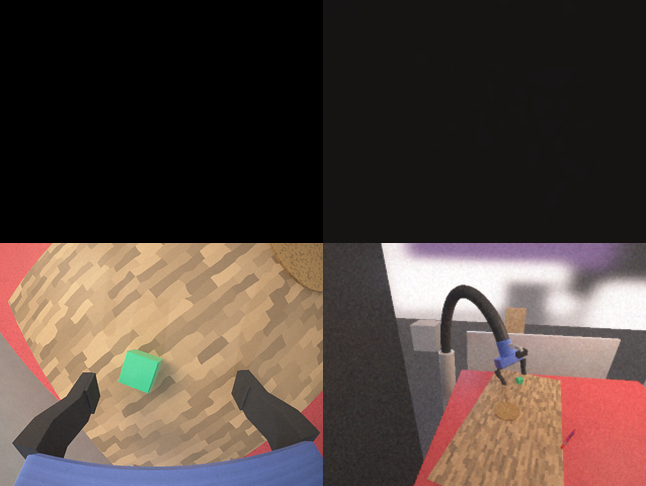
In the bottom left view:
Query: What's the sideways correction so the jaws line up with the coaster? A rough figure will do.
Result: right by 0.13 m
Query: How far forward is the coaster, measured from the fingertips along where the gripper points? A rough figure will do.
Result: about 0.04 m
